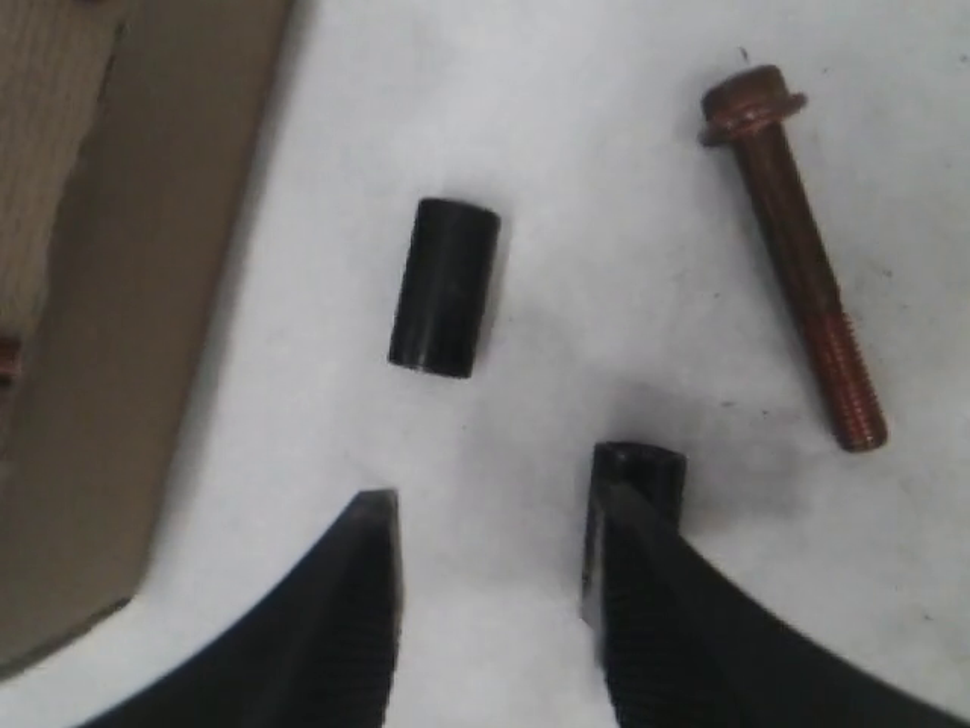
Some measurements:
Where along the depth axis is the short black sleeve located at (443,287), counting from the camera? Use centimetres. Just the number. 14.3
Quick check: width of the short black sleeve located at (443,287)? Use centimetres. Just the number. 1.7
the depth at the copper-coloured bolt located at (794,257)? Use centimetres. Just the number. 14.0
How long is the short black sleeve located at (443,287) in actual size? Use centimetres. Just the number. 3.3
